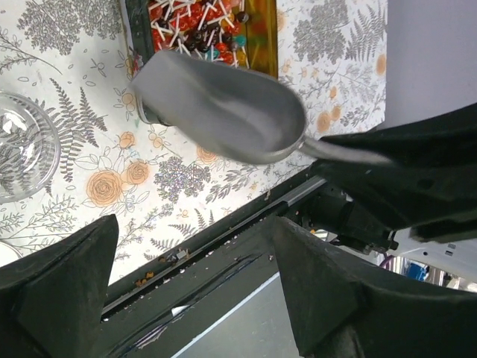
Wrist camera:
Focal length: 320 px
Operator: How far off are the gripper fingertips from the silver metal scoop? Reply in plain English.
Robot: Around 15.0cm, I'd say.
